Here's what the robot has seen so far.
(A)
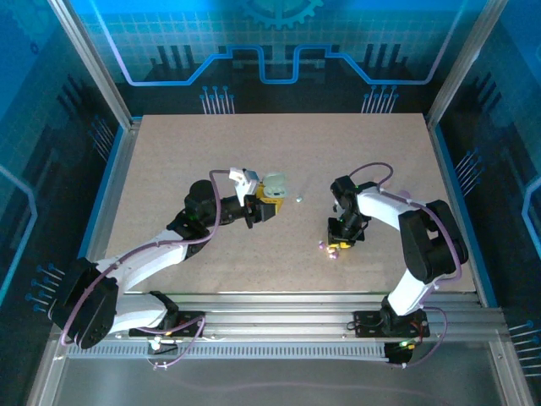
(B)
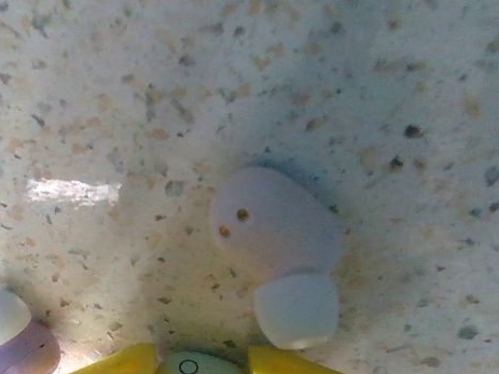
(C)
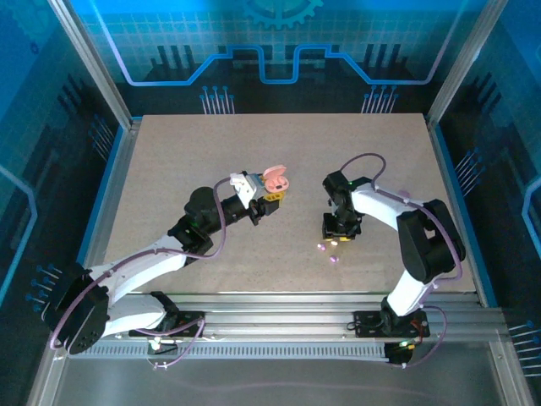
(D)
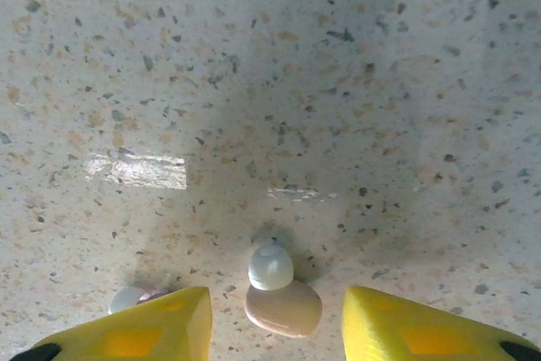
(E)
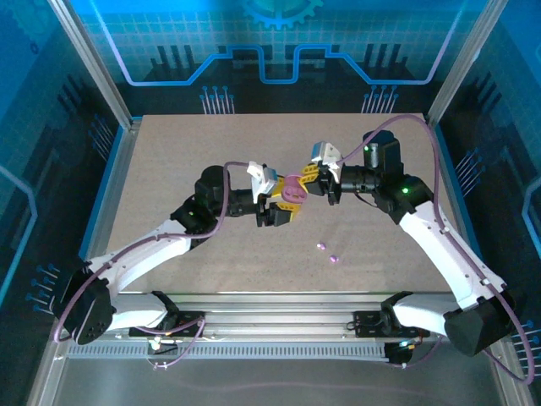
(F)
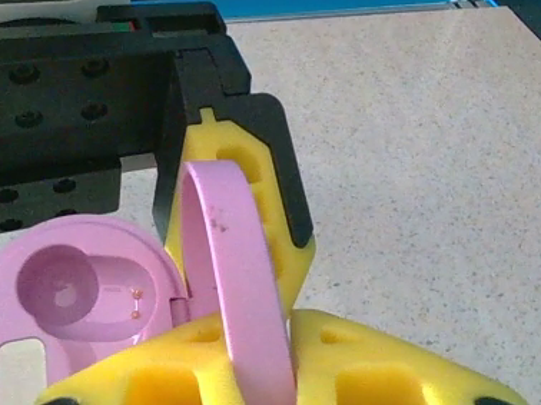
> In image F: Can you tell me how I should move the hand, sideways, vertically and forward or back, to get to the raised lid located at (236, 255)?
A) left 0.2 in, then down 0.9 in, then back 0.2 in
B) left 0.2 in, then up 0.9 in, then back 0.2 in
B) left 0.2 in, then up 0.9 in, then back 0.2 in
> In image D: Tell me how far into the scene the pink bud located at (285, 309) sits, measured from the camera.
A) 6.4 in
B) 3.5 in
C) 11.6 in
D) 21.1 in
B) 3.5 in
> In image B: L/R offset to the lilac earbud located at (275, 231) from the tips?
right 0.4 in
